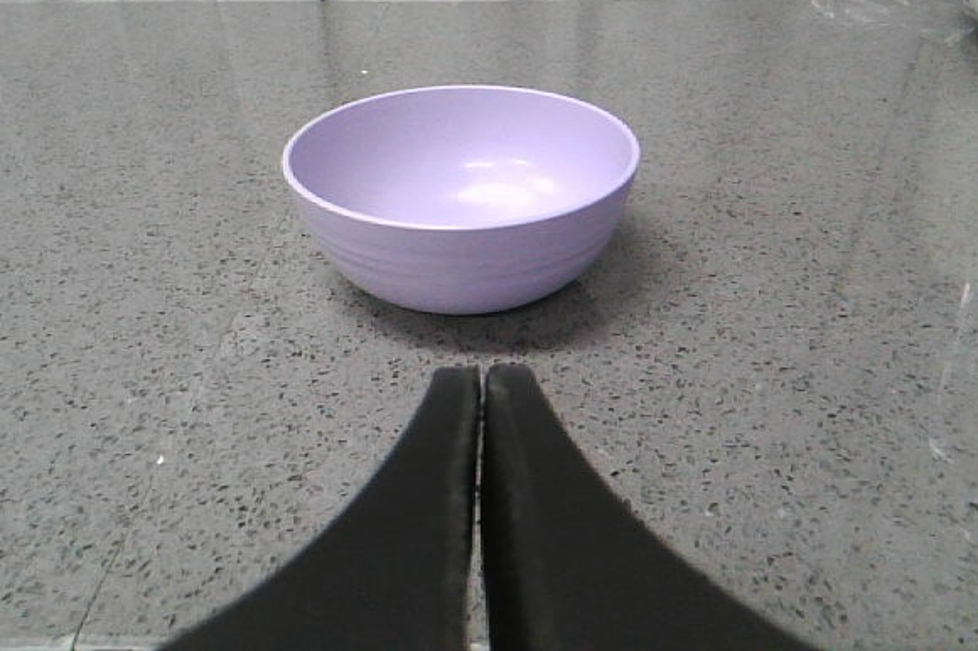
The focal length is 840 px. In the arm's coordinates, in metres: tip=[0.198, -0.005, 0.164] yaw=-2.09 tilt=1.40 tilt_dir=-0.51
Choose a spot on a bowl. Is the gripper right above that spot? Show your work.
Bowl: pixel (454, 199)
Spot straight below the gripper: below the image
Offset right in the image ≈ -0.011 m
Offset up in the image ≈ 0.235 m
Image right, in the arm's axes = (cos(yaw), sin(yaw)) = (cos(-2.09), sin(-2.09)) = (-0.496, -0.868)
Image up, in the arm's axes = (-sin(yaw), cos(yaw)) = (0.868, -0.496)
Move = offset right × image right + offset up × image up = -0.011 × (-0.496, -0.868) + 0.235 × (0.868, -0.496) = (0.209, -0.107) m
Goal = tip + move = (0.198, -0.005) + (0.209, -0.107) = (0.407, -0.112) m
Distance to move = √(0.209² + (-0.107)²) = 0.235 m
Lined up (within 0.02 m)? 0.235 ≥ 0.02, so no
